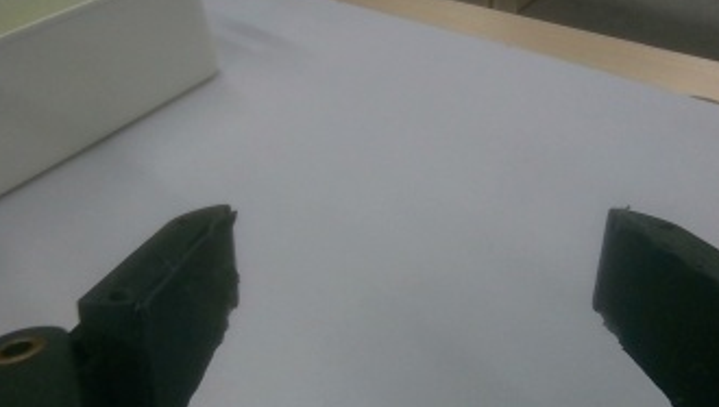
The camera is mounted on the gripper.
The point at <153, 55> vs the point at <314, 292>: is the first one farther from the camera?
A: Yes
B: No
=> A
Measure the straight-line distance from the point at <153, 55> to the point at <9, 214>.
A: 0.100 metres
B: 0.045 metres
C: 0.067 metres
D: 0.149 metres
=> D
Length of the straight line joining the point at <537, 94> and the point at <273, 168>?
A: 0.421 metres
B: 0.201 metres
=> B
What distance separates the point at <273, 168> from the camera?
A: 0.322 metres
B: 0.207 metres
=> A
Find the distance between the point at <314, 292> and the point at <232, 151>.
A: 0.269 metres
B: 0.142 metres
C: 0.962 metres
D: 0.509 metres
=> B
Estimate depth: the point at <284, 386>.
A: 0.123 metres
B: 0.215 metres
C: 0.070 metres
=> B
